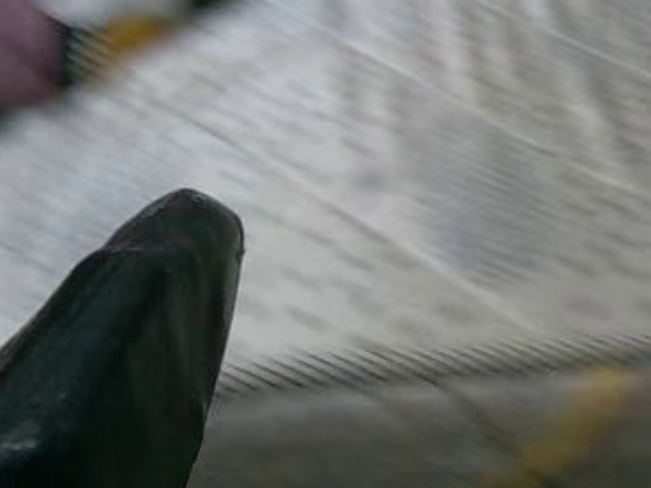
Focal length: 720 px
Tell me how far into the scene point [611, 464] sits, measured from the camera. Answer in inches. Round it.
about 10 in
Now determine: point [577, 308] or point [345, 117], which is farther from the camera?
point [345, 117]
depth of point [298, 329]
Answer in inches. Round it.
about 10 in
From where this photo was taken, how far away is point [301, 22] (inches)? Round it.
about 16 in
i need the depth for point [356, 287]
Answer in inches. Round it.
about 11 in
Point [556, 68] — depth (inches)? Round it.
about 15 in
